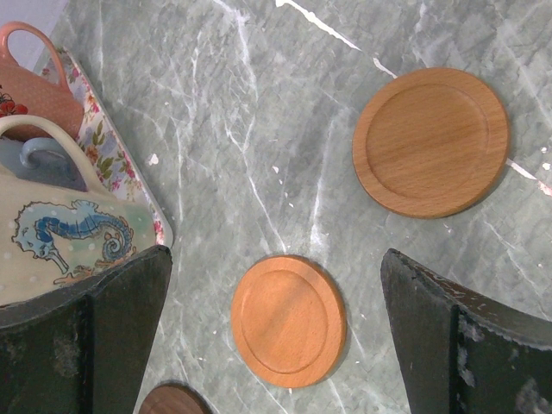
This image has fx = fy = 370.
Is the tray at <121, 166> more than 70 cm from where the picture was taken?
no
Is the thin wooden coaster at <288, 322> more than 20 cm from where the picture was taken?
yes
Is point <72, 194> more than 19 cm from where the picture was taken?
yes
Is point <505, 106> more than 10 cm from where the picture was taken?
yes
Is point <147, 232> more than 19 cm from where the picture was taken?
yes
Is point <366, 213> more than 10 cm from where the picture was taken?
yes
